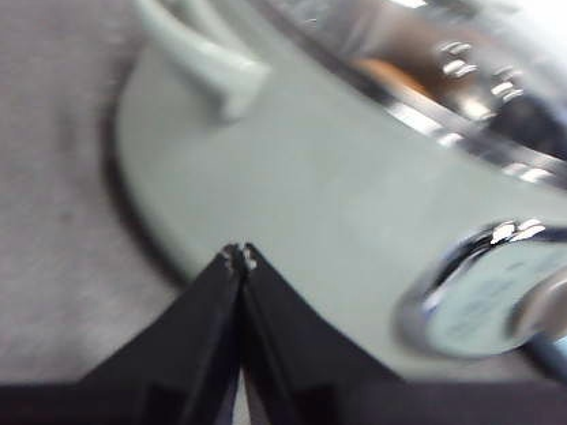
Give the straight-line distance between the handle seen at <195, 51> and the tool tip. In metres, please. 0.106 m, roughly.
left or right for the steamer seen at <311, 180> Pretty sure it's right.
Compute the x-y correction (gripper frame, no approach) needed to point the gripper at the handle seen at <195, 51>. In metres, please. To center the handle seen at <195, 51> on the tool axis, the gripper moves 0.015 m left and 0.024 m up.
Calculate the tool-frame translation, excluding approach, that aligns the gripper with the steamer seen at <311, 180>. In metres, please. Move the gripper 0.027 m right and 0.023 m down.
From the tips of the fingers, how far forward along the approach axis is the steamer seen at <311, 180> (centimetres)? It's 9.4 cm.
